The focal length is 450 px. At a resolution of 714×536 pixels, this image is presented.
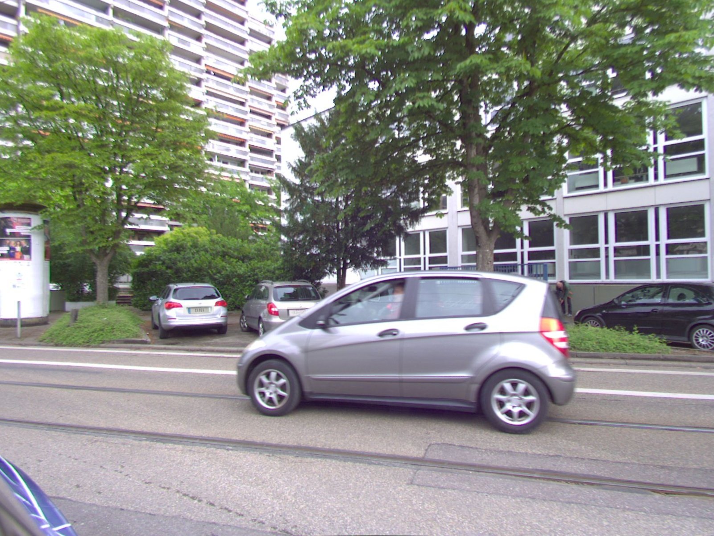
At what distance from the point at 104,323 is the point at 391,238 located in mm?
9656

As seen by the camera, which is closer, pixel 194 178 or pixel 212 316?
pixel 212 316

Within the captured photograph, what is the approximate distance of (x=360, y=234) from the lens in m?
15.9

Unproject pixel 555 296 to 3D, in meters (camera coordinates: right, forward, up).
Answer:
(2.35, 5.16, -0.33)

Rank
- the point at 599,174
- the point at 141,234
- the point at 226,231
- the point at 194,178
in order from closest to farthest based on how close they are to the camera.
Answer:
the point at 194,178
the point at 599,174
the point at 226,231
the point at 141,234

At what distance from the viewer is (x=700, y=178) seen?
616 inches

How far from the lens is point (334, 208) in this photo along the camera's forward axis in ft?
53.4

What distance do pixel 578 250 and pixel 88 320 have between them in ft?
64.1

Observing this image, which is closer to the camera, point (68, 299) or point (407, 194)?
point (407, 194)

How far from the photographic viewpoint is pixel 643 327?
384 centimetres

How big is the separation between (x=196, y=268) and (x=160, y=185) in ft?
11.8

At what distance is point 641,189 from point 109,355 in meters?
18.6

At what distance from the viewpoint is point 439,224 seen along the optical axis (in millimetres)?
23750

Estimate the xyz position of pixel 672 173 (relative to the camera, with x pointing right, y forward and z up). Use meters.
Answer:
(12.03, 16.38, 3.51)

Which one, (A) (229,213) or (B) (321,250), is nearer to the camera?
(B) (321,250)

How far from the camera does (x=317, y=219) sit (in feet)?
50.9

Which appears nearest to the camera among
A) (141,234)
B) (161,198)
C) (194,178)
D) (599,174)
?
(161,198)

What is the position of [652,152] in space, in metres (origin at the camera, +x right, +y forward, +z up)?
(8.06, 11.76, 3.06)

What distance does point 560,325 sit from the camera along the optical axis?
13.1 feet

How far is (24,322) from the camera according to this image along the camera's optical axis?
1588 centimetres

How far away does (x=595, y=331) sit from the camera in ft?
12.7

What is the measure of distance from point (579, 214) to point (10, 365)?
19.4 meters

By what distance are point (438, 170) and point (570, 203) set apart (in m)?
7.87
